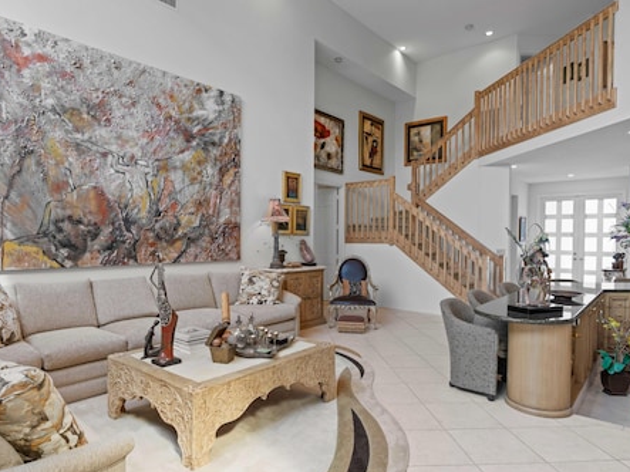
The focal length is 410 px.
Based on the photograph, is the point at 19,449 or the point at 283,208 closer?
the point at 19,449

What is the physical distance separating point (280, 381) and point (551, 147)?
496 centimetres

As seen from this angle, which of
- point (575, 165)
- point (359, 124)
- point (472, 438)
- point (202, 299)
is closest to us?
point (472, 438)

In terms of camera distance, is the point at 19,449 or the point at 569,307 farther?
the point at 569,307

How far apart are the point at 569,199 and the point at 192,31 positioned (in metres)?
8.75

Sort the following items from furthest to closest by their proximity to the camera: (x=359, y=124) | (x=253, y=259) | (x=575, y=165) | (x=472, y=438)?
(x=359, y=124), (x=575, y=165), (x=253, y=259), (x=472, y=438)

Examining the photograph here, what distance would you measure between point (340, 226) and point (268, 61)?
333 cm

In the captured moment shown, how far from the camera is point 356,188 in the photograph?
791 cm

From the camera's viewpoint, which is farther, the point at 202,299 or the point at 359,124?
the point at 359,124

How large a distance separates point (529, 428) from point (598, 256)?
311 inches

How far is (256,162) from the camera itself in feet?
18.7

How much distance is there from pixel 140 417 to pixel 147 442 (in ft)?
1.28

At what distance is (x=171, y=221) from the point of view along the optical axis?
4659 millimetres

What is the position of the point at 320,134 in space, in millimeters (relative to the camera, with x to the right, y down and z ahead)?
(94, -1833, 7549)

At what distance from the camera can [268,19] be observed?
592cm

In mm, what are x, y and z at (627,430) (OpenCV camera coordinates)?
(2088, 1300, 2791)

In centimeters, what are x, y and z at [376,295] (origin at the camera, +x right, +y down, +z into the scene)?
(110, 108, 753)

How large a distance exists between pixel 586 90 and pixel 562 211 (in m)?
5.52

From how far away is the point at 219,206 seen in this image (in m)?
5.16

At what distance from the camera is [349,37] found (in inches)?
293

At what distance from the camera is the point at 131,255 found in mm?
4324

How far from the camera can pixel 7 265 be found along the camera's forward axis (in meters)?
3.49

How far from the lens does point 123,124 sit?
4.24 m
